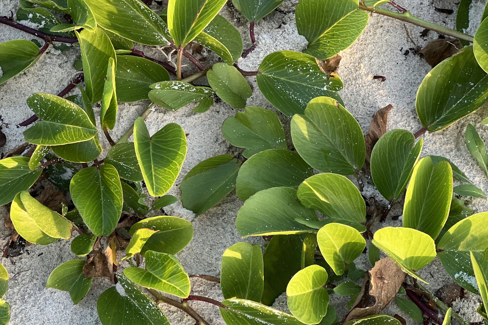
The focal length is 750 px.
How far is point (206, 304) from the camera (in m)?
0.535
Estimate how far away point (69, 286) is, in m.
0.524
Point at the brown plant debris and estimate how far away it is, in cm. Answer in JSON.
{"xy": [378, 290], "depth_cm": 49.2}
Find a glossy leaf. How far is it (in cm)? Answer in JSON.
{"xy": [133, 314], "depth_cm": 51.1}
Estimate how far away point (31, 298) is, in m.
0.536
